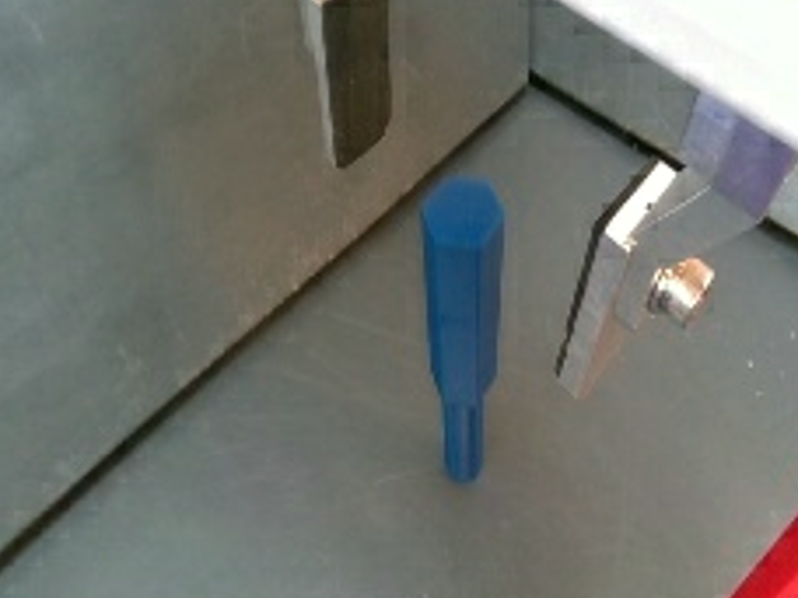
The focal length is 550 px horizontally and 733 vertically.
depth of the blue peg
Give it in inches. Just the number.
Answer:
5.7
Measure longest side of the blue peg. Give it in inches. Just the number.
Answer:
3.8
Tell me the width of the blue peg in the real world. Give it in inches. Just the number.
Answer:
0.8
